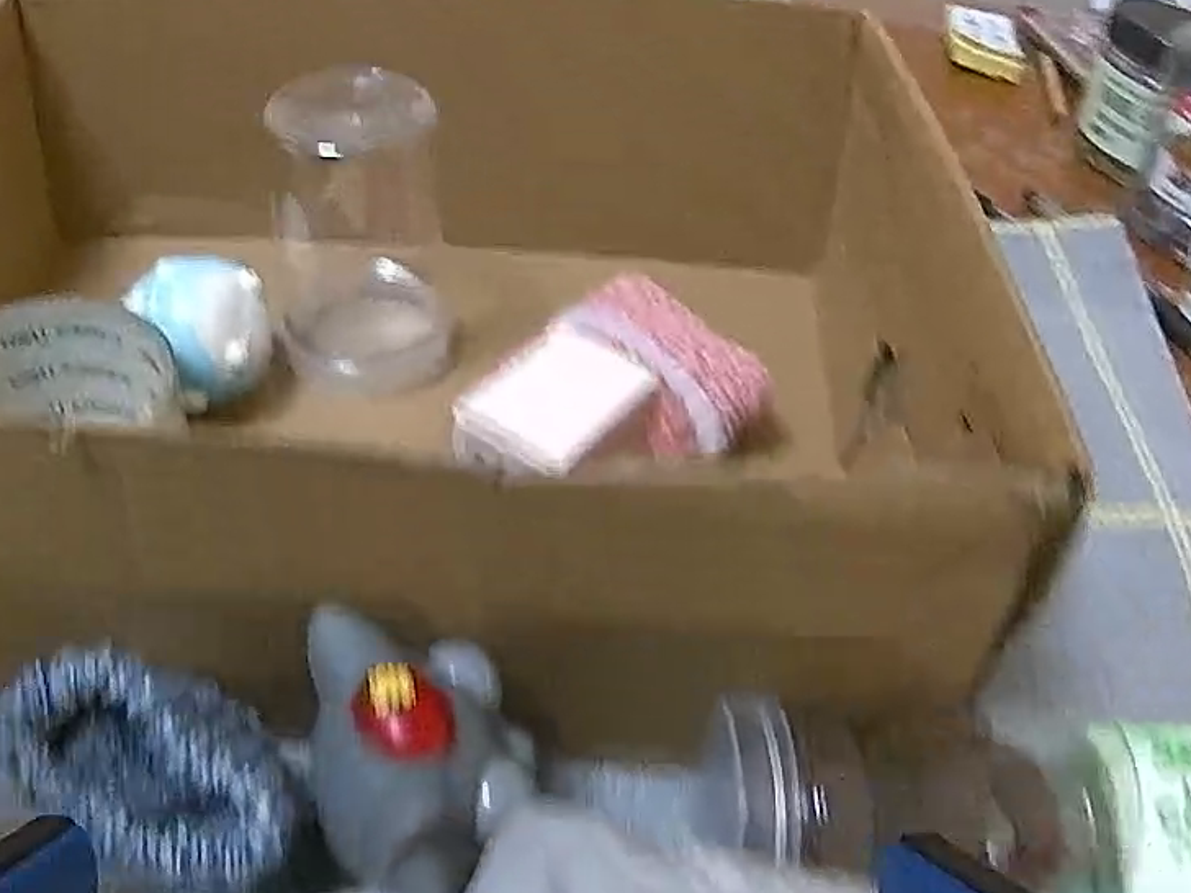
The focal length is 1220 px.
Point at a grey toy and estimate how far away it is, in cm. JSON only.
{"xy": [414, 759], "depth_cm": 20.6}
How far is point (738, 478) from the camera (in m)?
0.203
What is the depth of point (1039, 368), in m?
0.222
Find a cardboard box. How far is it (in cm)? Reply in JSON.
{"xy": [370, 548], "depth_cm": 21.9}
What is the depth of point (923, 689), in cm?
24.6
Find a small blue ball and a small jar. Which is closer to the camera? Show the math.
Small blue ball: pixel (203, 311), depth ~ 33.2 cm
Small jar: pixel (779, 772), depth ~ 22.5 cm
Comparison: 22.5 < 33.2
Closer: small jar
